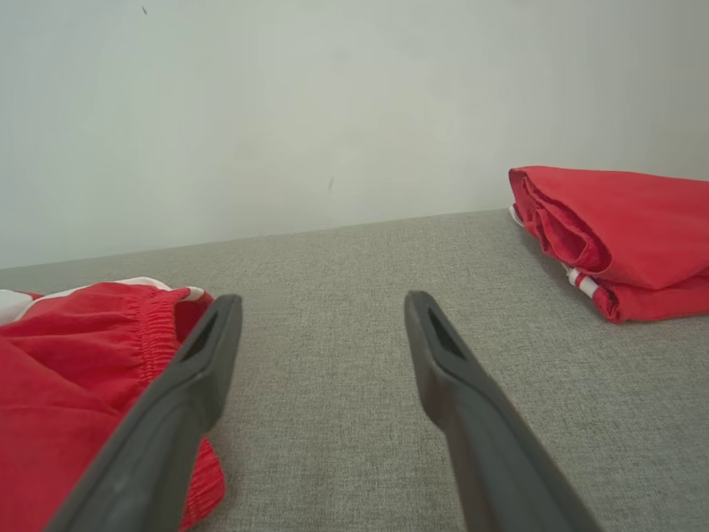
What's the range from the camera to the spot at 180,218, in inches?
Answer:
23.3 inches
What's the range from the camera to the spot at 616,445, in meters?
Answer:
0.177 meters
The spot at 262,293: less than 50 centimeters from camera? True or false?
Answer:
true
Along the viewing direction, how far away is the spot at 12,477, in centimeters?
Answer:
13.3 centimeters
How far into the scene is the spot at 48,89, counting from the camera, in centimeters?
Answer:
51.1 centimeters
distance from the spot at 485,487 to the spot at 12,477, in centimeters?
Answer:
15.9 centimeters
